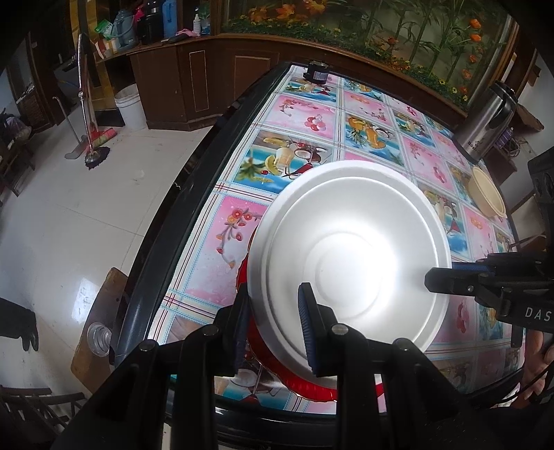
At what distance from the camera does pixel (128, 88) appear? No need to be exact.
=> 1.10 m
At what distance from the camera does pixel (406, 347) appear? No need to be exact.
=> 0.06 m
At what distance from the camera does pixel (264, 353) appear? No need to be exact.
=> 0.13 m
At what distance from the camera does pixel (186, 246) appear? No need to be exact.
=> 0.21 m
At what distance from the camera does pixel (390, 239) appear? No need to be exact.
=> 0.16 m
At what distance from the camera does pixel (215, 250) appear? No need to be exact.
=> 0.22 m
